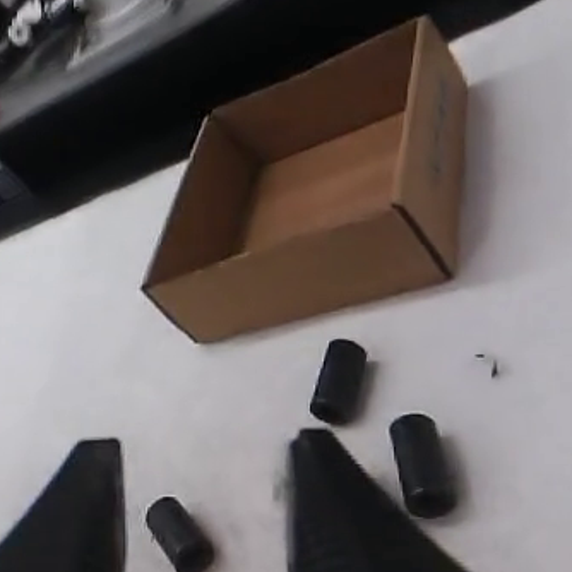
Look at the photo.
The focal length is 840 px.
1. In the real world, how wide is the sleeve?
0.017 m.
2. I'm curious how wide the box is.
(A) 0.157 m (B) 0.289 m
(A) 0.157 m
3. What is the depth value of the box?
(A) 0.392 m (B) 0.190 m
(A) 0.392 m
4. Compute the real length of the sleeve.
(A) 0.068 m (B) 0.018 m (C) 0.035 m (D) 0.131 m
(C) 0.035 m
5. Estimate depth: the sleeve.
(A) 0.339 m (B) 0.658 m
(A) 0.339 m
